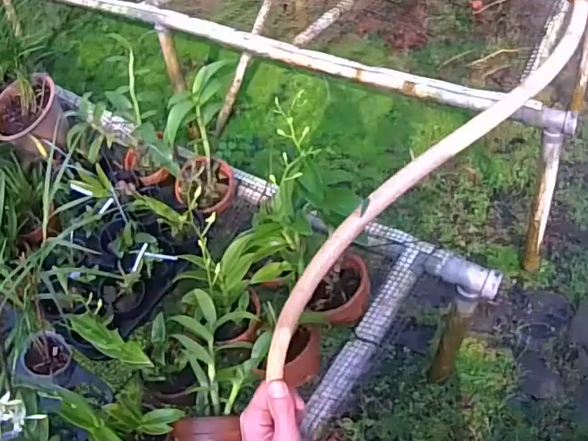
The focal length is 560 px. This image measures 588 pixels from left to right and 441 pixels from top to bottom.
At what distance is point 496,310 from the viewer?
162.7 centimetres

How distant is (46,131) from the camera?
148.0 cm

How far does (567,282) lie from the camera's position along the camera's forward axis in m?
1.660

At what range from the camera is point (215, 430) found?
34.21 inches

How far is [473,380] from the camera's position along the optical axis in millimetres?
1507

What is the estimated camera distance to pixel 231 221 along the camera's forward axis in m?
1.317

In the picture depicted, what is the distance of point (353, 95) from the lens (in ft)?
7.963

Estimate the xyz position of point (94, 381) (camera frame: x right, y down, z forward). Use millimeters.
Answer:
(-416, 339, 1058)

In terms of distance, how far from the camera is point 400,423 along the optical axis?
1481mm

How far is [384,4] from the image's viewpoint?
271.3 centimetres

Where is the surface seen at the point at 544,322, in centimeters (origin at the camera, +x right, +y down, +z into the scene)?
(76.3, 34.0, 158.5)
